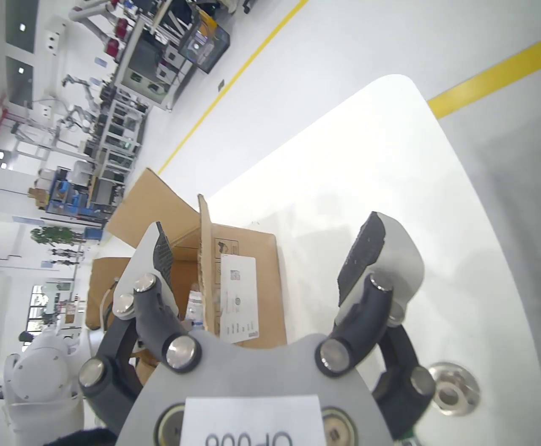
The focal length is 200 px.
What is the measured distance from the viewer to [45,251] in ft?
16.80

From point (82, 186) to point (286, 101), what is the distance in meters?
5.46

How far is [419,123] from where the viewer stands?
0.27 metres

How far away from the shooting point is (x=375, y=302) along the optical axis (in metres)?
0.07

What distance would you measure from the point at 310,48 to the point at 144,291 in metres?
1.75

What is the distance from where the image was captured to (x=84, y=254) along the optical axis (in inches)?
218.00

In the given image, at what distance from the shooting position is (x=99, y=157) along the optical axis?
13.899 ft

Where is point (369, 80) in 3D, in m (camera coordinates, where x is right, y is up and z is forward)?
(0.539, 0.697, 0.986)

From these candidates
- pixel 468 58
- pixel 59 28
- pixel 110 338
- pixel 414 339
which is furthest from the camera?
pixel 59 28

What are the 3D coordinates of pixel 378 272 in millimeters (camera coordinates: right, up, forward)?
(46, -23, 80)

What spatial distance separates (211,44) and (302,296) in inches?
111.27

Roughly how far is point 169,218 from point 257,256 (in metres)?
0.17

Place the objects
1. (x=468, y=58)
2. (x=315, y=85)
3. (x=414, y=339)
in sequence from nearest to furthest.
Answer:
(x=414, y=339) → (x=468, y=58) → (x=315, y=85)

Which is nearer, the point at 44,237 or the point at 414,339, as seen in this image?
the point at 414,339

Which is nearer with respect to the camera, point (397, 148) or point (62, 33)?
point (397, 148)

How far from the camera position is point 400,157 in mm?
281

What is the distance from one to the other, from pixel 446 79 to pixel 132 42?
11.213ft

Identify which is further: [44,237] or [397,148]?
[44,237]

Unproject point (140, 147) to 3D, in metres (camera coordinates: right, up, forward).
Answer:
(-2.689, 1.513, 4.317)

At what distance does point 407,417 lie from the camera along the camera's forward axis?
0.06 m

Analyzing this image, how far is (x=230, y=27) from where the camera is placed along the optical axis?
225.3 cm

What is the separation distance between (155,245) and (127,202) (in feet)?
1.04

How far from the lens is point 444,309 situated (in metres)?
0.22
